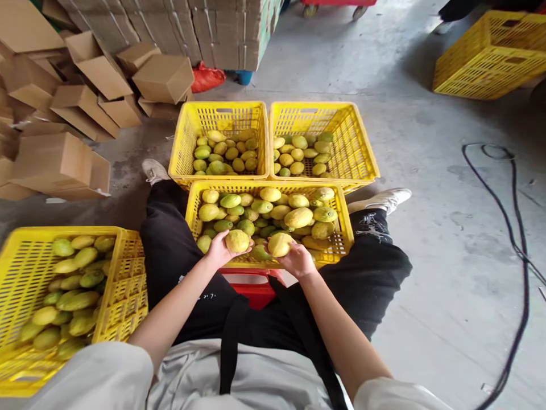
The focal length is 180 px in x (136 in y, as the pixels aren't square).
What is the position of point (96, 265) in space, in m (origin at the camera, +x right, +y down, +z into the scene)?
(-0.647, 0.300, 0.522)

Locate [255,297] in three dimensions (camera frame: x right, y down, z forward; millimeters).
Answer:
(-46, 284, 409)

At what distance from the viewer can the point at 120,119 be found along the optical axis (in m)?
0.802

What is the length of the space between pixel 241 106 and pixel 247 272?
869 millimetres

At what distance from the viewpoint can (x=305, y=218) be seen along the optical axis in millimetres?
562

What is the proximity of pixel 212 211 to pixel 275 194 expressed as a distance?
22.5 cm

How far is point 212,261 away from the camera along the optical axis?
1.262 ft

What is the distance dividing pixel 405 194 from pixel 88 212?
4.767 feet

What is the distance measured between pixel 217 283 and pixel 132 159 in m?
0.941

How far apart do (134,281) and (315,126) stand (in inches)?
44.36

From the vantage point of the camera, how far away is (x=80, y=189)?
23.93 inches

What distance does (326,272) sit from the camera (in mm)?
461

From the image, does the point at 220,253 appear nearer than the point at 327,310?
No

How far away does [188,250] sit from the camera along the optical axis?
40.1cm

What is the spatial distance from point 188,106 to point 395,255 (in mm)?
950

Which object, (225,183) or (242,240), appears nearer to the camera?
(242,240)

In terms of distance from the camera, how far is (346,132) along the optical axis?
83.1 cm

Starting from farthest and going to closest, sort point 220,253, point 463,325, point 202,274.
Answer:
point 463,325 > point 220,253 > point 202,274

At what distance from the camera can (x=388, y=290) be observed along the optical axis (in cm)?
44.1

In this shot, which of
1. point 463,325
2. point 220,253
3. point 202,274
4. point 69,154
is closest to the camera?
point 202,274

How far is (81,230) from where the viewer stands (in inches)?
18.25

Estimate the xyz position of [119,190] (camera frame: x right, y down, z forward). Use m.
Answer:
(-0.776, -0.095, 0.743)

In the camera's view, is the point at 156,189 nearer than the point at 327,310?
No
